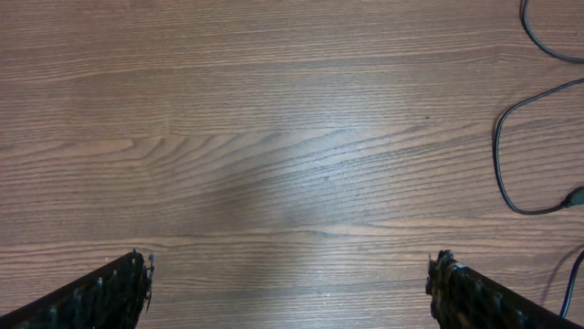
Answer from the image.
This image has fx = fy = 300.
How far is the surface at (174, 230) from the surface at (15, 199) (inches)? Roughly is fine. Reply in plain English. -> It comes to 8 inches.
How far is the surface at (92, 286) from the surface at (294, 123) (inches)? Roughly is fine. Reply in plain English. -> It comes to 13 inches.
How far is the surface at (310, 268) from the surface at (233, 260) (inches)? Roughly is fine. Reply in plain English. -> It comes to 4 inches.
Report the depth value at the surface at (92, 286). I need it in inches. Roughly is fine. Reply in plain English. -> Roughly 3 inches from the viewpoint.
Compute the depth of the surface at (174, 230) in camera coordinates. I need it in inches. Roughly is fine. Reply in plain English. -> 14 inches or so.
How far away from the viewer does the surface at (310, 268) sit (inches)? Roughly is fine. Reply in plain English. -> 14 inches, roughly.
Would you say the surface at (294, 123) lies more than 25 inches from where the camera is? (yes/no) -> No.
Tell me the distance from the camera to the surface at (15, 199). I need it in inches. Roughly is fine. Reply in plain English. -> Depth: 14 inches.
